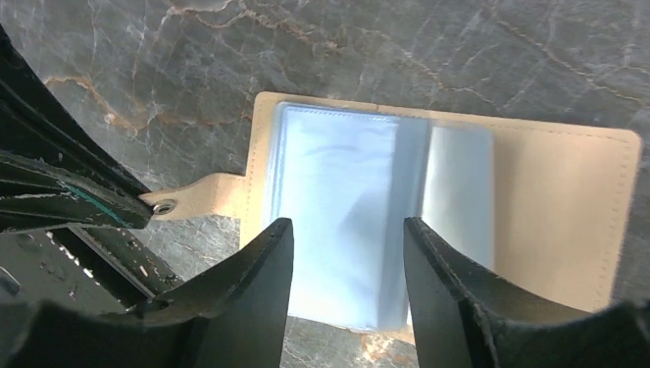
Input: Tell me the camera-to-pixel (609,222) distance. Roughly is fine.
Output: around 16 centimeters
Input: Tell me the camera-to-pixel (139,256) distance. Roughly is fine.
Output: around 25 centimeters
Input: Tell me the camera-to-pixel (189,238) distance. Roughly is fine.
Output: around 22 centimeters
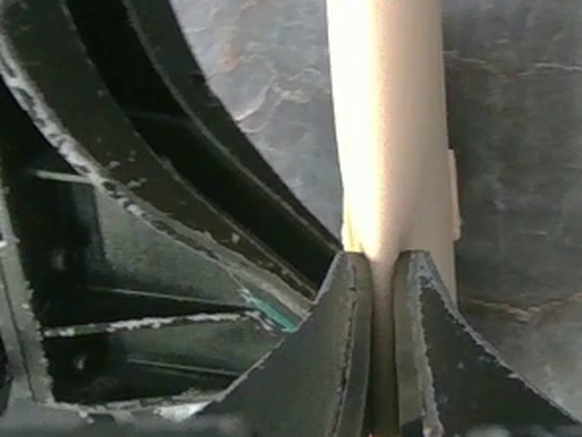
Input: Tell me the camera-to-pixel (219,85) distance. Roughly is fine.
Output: around 32 centimeters
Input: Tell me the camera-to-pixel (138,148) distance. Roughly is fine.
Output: around 18 centimeters
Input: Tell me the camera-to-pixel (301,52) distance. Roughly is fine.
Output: around 27 centimeters
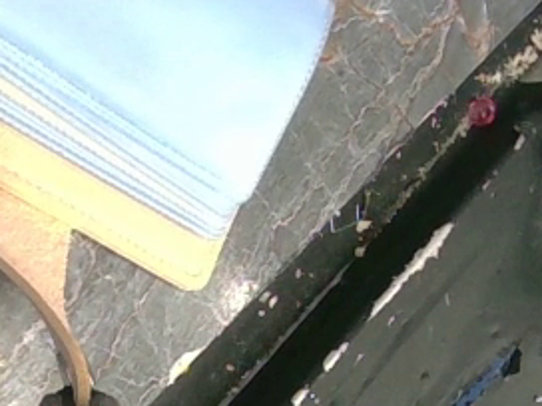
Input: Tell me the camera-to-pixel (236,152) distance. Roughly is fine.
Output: around 20 centimeters
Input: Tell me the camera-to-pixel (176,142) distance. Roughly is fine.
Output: around 19 centimeters
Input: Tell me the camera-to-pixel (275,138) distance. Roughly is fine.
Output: around 21 centimeters
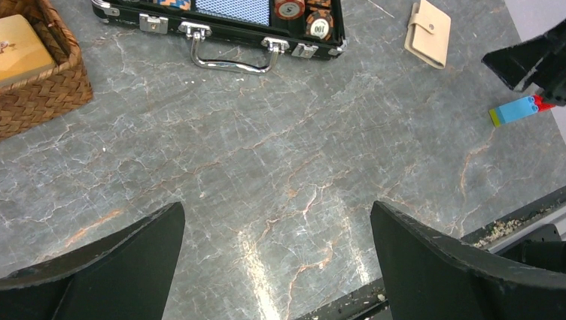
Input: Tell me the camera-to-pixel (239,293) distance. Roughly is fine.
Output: around 34 centimeters
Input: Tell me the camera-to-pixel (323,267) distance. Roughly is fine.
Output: around 38 centimeters
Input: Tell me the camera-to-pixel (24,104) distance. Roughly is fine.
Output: around 26 centimeters
